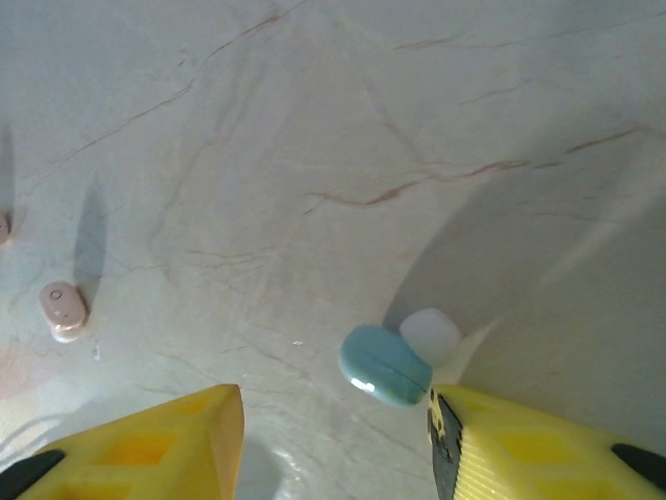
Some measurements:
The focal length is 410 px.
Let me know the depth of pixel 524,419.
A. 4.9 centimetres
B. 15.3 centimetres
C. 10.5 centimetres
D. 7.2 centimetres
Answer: D.
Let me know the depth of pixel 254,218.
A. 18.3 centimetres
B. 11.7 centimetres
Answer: B.
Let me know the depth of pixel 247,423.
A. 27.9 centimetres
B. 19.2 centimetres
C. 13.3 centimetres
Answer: C.
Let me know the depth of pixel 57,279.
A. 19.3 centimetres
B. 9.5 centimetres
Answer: A.
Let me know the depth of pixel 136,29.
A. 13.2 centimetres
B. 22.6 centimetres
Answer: A.
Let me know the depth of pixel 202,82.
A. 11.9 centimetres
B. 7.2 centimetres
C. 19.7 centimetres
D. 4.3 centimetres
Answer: A.
